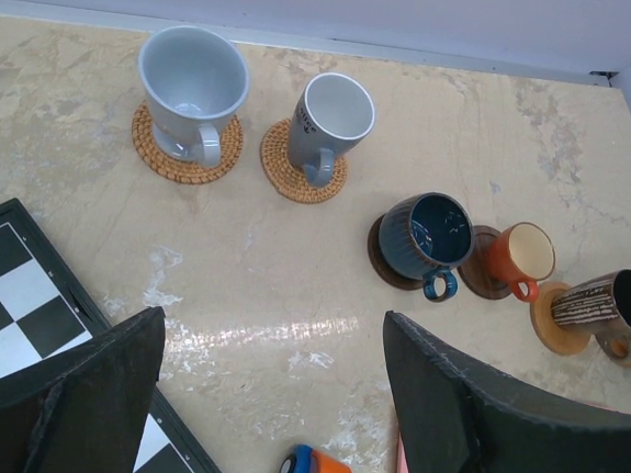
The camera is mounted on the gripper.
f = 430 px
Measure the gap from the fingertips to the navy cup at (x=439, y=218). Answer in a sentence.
The Euclidean distance from the gripper fingertips to the navy cup at (x=439, y=218) is 34.2 cm.
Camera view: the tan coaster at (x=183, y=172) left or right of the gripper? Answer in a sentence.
To grasp the tan coaster at (x=183, y=172), the jaws have to slide left.
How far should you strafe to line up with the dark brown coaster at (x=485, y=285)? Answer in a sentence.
Seen from the wrist camera, the dark brown coaster at (x=485, y=285) is offset from the fingertips by 22.6 cm right.
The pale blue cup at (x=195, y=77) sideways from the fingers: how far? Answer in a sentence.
Seen from the wrist camera, the pale blue cup at (x=195, y=77) is offset from the fingertips by 7.9 cm left.
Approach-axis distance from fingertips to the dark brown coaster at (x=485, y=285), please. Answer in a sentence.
Moving straight along its axis, the tool tip reaches the level of the dark brown coaster at (x=485, y=285) after 21.3 cm.
